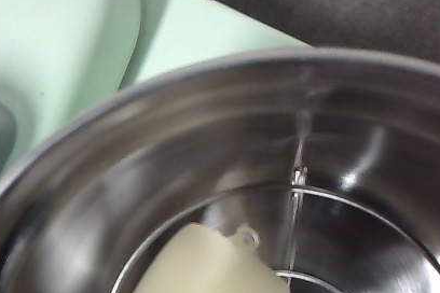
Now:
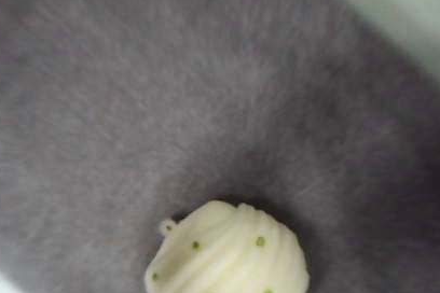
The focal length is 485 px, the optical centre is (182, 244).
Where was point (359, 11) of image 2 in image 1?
out of view
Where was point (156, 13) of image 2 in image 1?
out of view
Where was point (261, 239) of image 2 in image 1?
out of view
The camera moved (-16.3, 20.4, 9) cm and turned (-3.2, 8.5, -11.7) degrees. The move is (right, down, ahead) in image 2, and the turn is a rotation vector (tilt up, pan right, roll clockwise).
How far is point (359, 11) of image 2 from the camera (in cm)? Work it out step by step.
In image 1: out of view, so can't triangulate
Estimated depth ~ 16.4 cm
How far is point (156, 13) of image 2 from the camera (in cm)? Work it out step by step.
In image 1: out of view, so can't triangulate
Estimated depth ~ 16.9 cm
